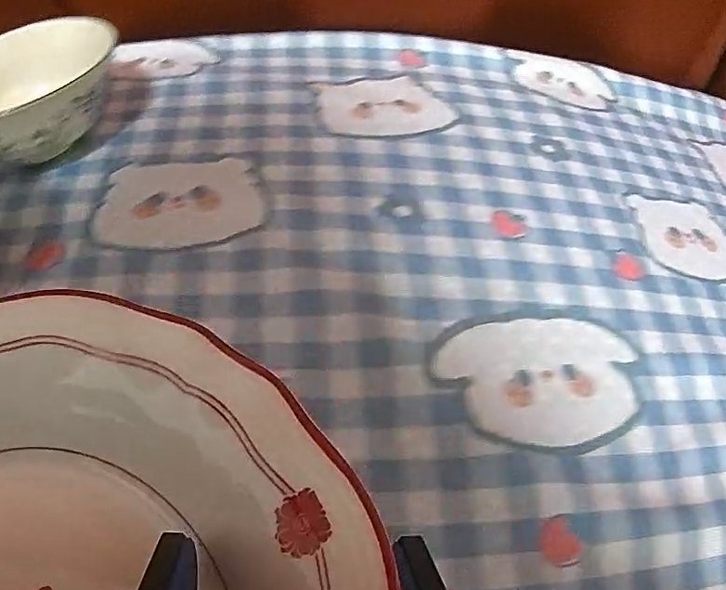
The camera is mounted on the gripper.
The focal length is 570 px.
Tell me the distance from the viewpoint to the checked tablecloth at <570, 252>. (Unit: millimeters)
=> approximately 326 mm
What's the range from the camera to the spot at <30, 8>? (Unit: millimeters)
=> approximately 372 mm
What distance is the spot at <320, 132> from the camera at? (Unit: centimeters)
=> approximately 36.6 cm
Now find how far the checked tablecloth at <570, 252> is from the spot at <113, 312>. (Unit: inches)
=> approximately 10.8 in
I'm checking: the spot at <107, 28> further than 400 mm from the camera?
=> no
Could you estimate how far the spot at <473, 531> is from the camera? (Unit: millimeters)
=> approximately 216 mm
